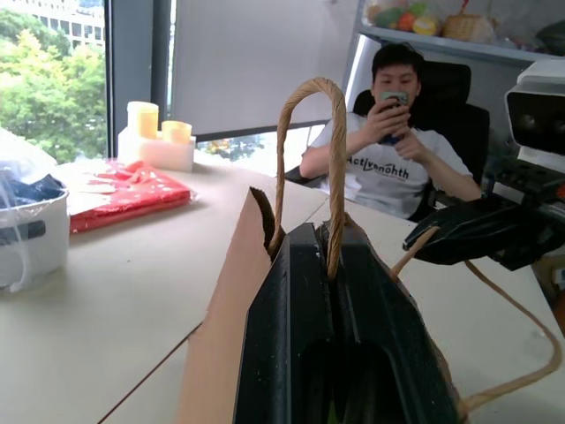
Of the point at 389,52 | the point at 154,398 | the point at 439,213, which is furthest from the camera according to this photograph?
the point at 389,52

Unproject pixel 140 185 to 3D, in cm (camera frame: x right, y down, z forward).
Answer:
(-23.1, -4.6, 56.5)

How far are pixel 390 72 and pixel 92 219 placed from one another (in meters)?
0.864

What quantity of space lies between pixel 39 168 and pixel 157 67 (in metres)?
0.693

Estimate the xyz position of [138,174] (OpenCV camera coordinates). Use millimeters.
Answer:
(-249, -67, 598)

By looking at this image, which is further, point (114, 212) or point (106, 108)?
point (106, 108)

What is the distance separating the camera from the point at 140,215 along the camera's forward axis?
0.525 m

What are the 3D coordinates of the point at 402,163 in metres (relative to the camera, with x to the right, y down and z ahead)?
(0.368, -0.152, 1.077)

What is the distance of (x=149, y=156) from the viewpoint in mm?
677

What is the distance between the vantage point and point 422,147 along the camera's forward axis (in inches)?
36.80

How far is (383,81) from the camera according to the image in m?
0.998

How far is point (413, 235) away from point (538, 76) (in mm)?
115

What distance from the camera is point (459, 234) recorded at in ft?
0.617

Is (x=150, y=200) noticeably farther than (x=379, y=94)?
No

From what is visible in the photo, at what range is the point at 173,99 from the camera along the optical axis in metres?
1.017

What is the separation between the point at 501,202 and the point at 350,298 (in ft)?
0.626

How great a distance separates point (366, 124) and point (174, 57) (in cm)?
56.7

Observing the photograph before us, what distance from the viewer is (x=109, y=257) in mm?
427

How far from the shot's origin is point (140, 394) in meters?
0.273

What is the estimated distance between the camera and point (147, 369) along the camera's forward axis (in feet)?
0.965

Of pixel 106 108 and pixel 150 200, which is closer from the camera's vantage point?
pixel 150 200

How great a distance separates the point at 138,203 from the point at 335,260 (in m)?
0.498

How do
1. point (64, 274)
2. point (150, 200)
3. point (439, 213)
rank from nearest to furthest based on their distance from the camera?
point (439, 213) < point (64, 274) < point (150, 200)
